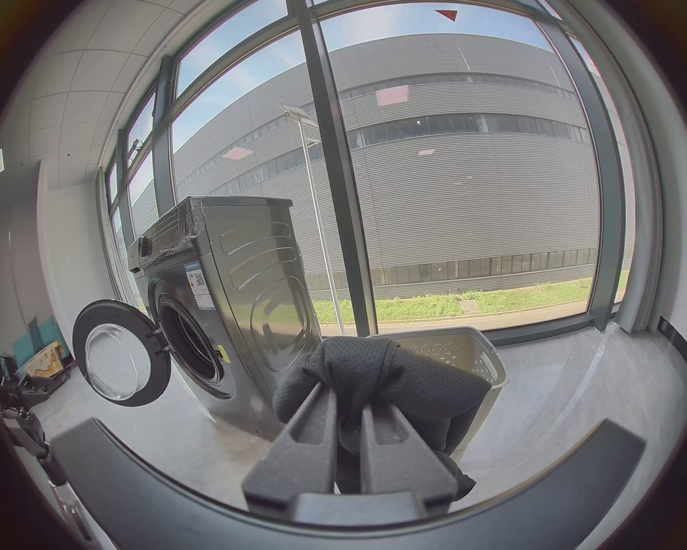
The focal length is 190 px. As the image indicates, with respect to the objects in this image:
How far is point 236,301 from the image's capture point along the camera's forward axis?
390 mm

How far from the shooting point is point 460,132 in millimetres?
595

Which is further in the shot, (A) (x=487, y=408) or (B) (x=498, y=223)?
(B) (x=498, y=223)

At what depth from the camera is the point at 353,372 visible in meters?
0.071

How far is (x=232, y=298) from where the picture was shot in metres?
0.380

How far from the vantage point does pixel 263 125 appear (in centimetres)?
79.7

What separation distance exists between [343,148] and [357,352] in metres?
0.831

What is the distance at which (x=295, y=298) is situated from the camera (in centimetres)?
62.9

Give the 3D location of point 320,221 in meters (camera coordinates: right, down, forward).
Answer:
(-0.110, -0.258, 0.879)

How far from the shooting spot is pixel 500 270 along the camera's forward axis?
0.746m

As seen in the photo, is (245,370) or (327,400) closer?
(327,400)

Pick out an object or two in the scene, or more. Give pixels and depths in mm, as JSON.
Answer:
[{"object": "garment", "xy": [379, 376], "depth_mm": 70}]

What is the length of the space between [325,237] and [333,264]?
14.1cm

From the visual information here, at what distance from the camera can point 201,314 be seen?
36.7 centimetres

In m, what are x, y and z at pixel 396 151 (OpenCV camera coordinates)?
(0.234, -0.540, 0.705)

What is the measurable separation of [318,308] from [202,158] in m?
1.333

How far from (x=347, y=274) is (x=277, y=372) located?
0.476 meters

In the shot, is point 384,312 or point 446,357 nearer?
point 446,357
